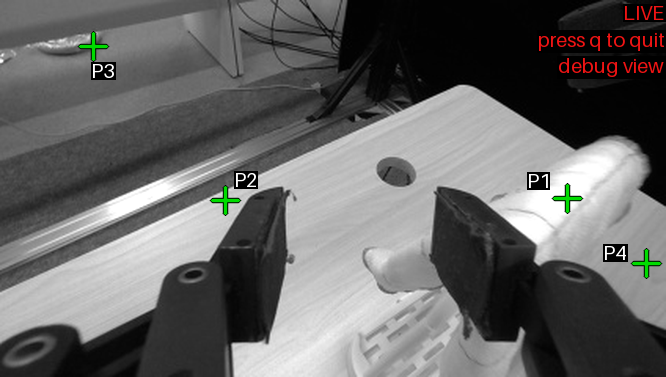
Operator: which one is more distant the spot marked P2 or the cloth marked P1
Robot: The spot marked P2.
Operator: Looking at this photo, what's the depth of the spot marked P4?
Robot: ~0.37 m.
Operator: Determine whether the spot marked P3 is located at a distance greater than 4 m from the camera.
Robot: No.
